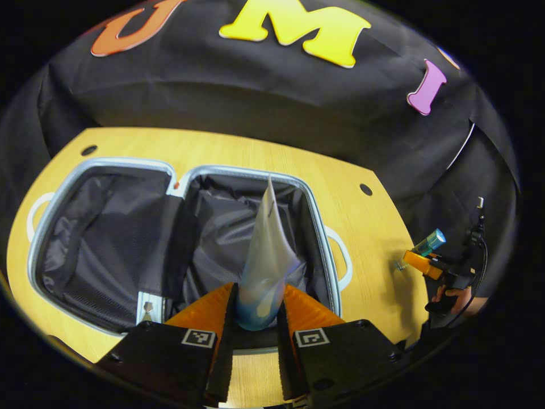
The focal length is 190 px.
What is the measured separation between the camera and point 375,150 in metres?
0.55

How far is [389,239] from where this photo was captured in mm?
428

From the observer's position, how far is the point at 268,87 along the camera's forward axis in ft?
1.15

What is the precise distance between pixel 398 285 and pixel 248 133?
2.018 ft

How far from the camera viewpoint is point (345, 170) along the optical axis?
56.7 centimetres

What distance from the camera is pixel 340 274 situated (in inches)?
11.78

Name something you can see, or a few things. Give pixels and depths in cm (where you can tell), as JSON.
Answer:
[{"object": "pale flat sachet", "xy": [265, 250]}, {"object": "suitcase", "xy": [101, 227]}, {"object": "wooden table", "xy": [385, 227], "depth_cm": 45.3}, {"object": "bottle", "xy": [429, 244]}]

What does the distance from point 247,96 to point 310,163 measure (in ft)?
0.92

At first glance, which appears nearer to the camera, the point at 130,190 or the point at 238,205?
the point at 130,190

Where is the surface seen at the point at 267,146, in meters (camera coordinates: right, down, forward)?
(-0.014, -0.190, 0.500)

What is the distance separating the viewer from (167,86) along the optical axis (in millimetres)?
288

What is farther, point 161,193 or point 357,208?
point 357,208

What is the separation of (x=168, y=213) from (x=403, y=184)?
895 mm

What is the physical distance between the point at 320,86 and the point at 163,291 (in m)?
0.55

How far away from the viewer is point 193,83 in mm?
303

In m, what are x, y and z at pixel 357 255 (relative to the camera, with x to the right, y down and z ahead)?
(0.189, 0.126, 0.349)

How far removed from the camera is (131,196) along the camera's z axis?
21.4 cm

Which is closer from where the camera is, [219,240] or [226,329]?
[226,329]
